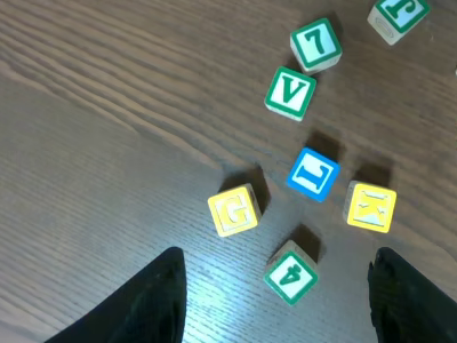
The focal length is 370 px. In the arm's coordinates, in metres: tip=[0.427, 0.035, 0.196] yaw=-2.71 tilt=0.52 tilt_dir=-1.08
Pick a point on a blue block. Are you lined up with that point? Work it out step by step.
Blue block: pixel (311, 178)
Where the gripper would land: (281, 197)
Gap right in the image ≈ 0.021 m
Gap up in the image ≈ 0.017 m
Image right, in the arm's axes = (cos(yaw), sin(yaw)) = (cos(-2.71), sin(-2.71)) = (-0.908, -0.418)
Image up, in the arm's axes = (-sin(yaw), cos(yaw)) = (0.418, -0.908)
Move = gap right * image right + gap up * image up = 0.021 * (-0.908, -0.418) + 0.017 * (0.418, -0.908) = (-0.012, -0.024) m
Goal = tip + move = (0.427, 0.035) + (-0.012, -0.024) = (0.415, 0.011) m
Length of the move = sqrt((-0.012)^2 + (-0.024)^2) = 0.027 m
Lined up (within 0.02 m)? 0.027 >= 0.02, so no
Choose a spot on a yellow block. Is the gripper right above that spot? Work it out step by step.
Yellow block: pixel (232, 205)
Where the gripper would land: (281, 197)
Gap right in the image ≈ -0.036 m
Gap up in the image ≈ -0.003 m
Image right, in the arm's axes = (cos(yaw), sin(yaw)) = (cos(-2.71), sin(-2.71)) = (-0.908, -0.418)
Image up, in the arm's axes = (-sin(yaw), cos(yaw)) = (0.418, -0.908)
Move = gap right * image right + gap up * image up = -0.036 * (-0.908, -0.418) + (-0.003) * (0.418, -0.908) = (0.031, 0.018) m
Goal = tip + move = (0.427, 0.035) + (0.031, 0.018) = (0.458, 0.053) m
Length of the move = sqrt(0.031^2 + 0.018^2) = 0.036 m
Lined up (within 0.02 m)? 0.036 >= 0.02, so no
